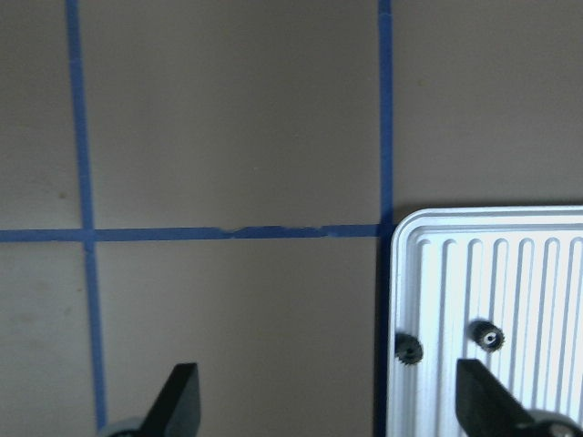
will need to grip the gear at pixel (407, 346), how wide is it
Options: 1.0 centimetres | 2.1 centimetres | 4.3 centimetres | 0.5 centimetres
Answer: 2.1 centimetres
